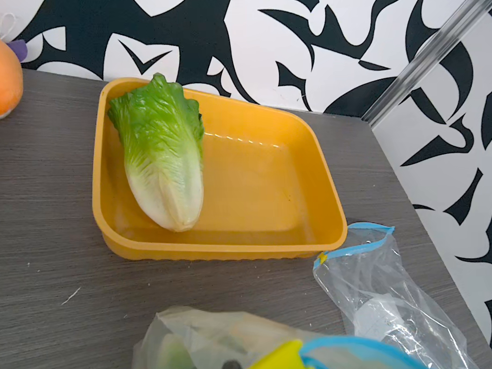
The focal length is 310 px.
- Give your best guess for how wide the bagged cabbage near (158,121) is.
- 95 millimetres
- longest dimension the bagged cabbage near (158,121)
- 168 millimetres
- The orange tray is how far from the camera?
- 510 millimetres
